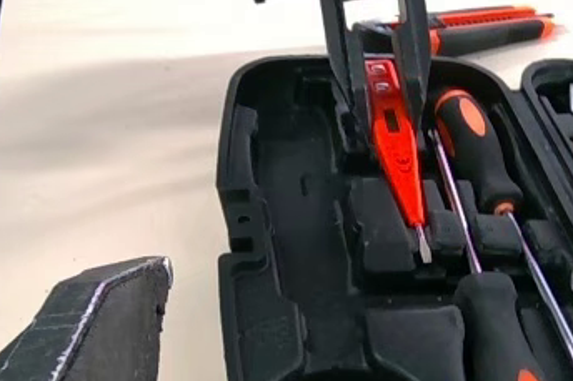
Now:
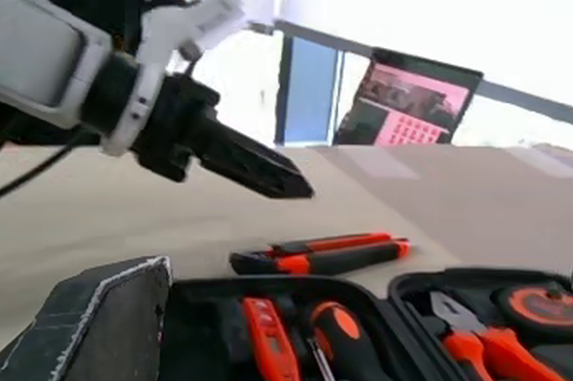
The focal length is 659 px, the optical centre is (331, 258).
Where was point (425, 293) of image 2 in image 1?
[564, 86]
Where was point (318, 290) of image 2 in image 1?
[445, 74]
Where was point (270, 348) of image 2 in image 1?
[388, 139]
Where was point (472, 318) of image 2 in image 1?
out of view
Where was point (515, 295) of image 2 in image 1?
out of view
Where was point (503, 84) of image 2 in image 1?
out of view
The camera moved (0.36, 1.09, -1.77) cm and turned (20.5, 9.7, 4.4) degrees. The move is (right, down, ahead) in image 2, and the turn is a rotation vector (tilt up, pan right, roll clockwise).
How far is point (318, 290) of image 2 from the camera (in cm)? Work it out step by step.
Same point in image 1: (445, 74)
Lens distortion: small
Corrected for the turn = (445, 74) rotated by (-20.5, -9.7, -4.4) degrees = (324, 312)
Disparity in y = 312 - 290 = 22 px
Pixels from centre = 312 - 258 = 54 px
Depth = (focal length × move down - pixels from centre × move ahead) / disparity = (659 × 1.09 - 54 × (-1.77)) / 22 = (718.31 - (-95.58)) / 22 = 813.89 / 22 = 37.0 cm
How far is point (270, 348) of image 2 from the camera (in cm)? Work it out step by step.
Same point in image 1: (388, 139)
Lens distortion: small
Corrected for the turn = (388, 139) rotated by (-20.5, -9.7, -4.4) degrees = (275, 378)
Disparity in y = 378 - 348 = 30 px
Pixels from centre = 378 - 258 = 120 px
Depth = (focal length × move down - pixels from centre × move ahead) / disparity = (659 × 1.09 - 120 × (-1.77)) / 30 = (718.31 - (-212.4)) / 30 = 930.71 / 30 = 31.0 cm
